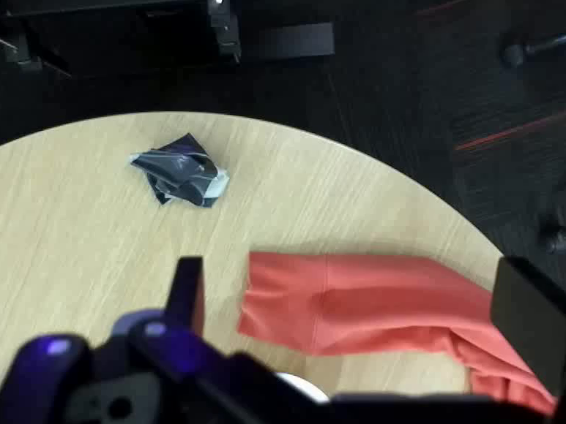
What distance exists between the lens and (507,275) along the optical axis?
0.156 m

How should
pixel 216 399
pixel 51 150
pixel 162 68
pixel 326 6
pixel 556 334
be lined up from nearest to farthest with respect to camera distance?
1. pixel 216 399
2. pixel 556 334
3. pixel 51 150
4. pixel 162 68
5. pixel 326 6

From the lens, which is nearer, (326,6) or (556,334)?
(556,334)

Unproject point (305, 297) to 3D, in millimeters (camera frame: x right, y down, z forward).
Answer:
(22, 86, 538)

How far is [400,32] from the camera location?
4.153 feet

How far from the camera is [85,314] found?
1.774 ft

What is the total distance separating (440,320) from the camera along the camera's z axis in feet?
1.700

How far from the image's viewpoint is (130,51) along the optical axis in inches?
44.60

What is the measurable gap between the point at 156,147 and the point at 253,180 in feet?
0.333

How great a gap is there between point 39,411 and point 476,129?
1.338 metres

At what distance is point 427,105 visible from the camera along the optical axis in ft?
4.235

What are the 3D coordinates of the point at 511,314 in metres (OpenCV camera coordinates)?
(0.063, 0.029, 0.154)

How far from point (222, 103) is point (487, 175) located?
0.652 metres

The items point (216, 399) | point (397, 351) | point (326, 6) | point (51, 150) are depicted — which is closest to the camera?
point (216, 399)

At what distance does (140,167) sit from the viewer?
49.0 cm

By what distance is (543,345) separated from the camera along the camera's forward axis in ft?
0.450

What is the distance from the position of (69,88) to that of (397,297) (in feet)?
3.204

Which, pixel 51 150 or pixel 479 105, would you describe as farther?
pixel 479 105

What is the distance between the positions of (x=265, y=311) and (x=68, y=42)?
2.804 feet

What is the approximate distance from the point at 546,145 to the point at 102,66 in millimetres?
1045

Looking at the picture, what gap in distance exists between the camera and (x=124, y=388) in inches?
4.35

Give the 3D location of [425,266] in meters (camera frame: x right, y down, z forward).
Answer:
(0.141, 0.054, 0.545)

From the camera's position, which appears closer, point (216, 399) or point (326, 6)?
point (216, 399)
